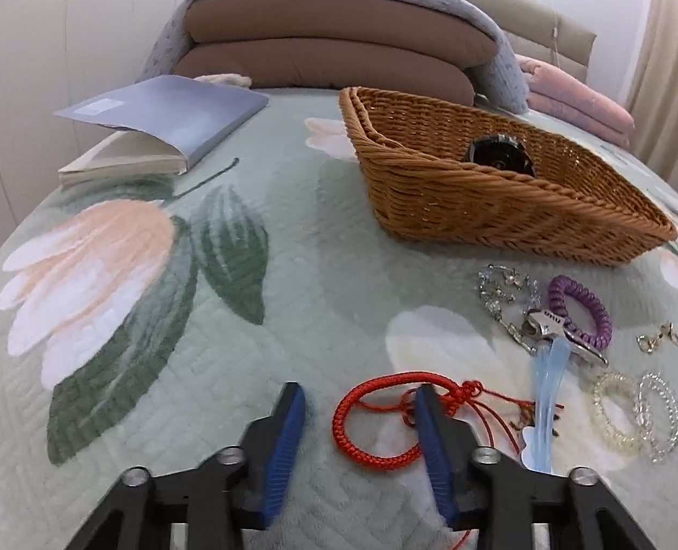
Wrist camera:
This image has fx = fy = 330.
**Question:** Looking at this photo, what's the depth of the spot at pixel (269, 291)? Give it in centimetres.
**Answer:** About 16.5 cm

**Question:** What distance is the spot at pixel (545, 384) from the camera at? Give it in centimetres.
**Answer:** About 12.3 cm

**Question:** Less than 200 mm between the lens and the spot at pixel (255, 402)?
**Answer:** Yes

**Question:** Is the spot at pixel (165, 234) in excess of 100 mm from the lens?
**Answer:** Yes

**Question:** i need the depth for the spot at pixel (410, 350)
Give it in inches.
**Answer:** About 5.7 in

